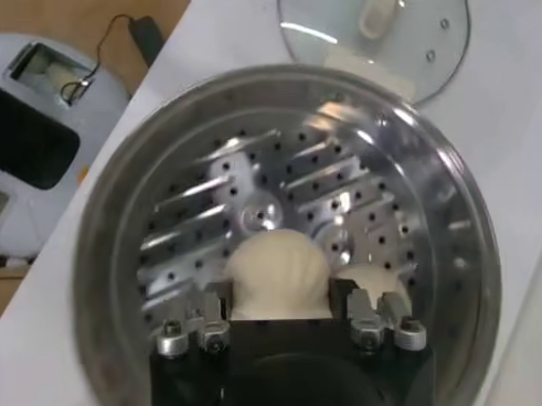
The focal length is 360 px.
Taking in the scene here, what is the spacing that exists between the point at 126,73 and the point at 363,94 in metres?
1.182

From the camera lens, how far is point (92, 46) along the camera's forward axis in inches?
48.78

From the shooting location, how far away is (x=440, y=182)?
0.930ft

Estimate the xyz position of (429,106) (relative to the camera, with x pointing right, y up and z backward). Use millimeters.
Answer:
(226, 137, -516)

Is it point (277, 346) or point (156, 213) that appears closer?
point (277, 346)

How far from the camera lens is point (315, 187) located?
328mm

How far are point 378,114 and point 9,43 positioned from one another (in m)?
1.103

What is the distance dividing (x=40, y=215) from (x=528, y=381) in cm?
104.2

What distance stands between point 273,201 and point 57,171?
0.811 m

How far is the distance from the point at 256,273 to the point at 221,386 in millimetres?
105

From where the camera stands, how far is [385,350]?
0.480 ft

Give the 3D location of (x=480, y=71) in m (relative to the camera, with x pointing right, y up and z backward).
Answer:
(0.308, 0.193, -0.533)

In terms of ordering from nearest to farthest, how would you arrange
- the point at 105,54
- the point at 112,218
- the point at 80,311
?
the point at 80,311, the point at 112,218, the point at 105,54

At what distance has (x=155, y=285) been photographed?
30.2 centimetres

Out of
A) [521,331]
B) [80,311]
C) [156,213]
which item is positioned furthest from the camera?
[521,331]

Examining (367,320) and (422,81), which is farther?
(422,81)

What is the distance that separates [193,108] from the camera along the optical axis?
271 millimetres

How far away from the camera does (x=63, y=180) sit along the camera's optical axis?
0.926 meters

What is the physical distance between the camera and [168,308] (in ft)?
0.991

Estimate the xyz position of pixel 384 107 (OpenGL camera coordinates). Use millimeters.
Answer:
(85, 71, -272)

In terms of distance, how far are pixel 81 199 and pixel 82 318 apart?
0.258 metres

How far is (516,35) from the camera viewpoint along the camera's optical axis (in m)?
0.547

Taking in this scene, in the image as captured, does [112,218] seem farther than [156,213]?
No
